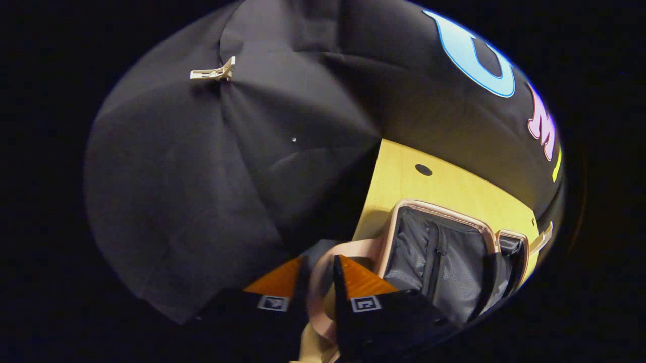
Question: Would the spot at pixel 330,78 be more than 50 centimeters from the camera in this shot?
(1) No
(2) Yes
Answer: 1

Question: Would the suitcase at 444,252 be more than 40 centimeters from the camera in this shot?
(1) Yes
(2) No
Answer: 2

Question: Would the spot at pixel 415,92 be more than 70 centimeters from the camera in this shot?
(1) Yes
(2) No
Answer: 2

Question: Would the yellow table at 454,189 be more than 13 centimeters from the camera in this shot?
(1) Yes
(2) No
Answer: 1

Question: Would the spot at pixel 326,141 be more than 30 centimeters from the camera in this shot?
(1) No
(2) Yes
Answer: 2

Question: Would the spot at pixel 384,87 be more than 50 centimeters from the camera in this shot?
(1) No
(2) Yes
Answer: 1

